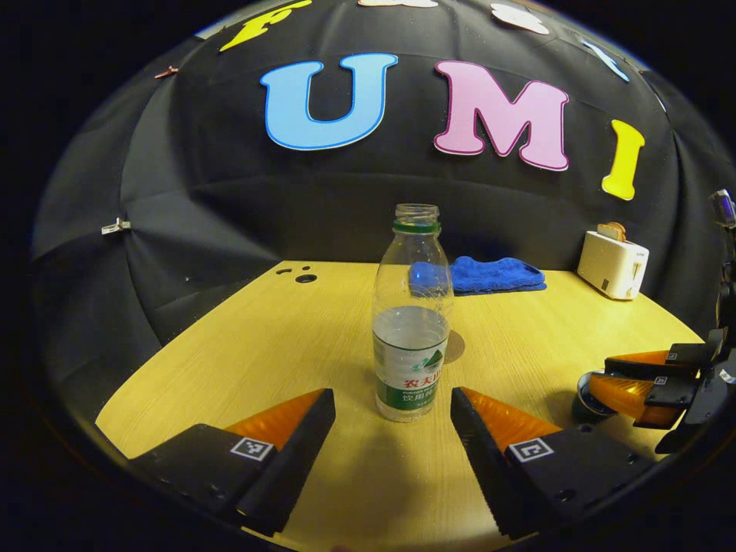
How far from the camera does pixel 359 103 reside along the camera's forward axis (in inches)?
16.50

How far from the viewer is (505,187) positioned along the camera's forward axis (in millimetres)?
481

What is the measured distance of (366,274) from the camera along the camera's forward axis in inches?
22.77

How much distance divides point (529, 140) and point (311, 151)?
52.1 cm

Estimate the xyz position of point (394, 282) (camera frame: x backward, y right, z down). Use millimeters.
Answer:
(-162, 18, 5)

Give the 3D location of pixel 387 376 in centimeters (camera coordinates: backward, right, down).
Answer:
(-19.1, 1.5, 9.7)

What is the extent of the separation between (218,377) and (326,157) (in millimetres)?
529

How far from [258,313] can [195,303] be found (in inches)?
14.57

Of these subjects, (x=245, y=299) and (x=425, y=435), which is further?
(x=245, y=299)

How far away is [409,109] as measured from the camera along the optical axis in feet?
1.375

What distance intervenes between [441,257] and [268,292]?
1.476ft

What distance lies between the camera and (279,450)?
0.260ft

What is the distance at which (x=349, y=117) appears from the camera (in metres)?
0.436

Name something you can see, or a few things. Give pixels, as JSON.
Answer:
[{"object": "uncapped water bottle", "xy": [409, 337]}]

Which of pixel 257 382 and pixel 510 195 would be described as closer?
pixel 257 382

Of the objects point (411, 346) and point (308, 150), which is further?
point (308, 150)

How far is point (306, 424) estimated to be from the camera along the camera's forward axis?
0.107 meters

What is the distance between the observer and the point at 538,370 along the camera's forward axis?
0.832 ft
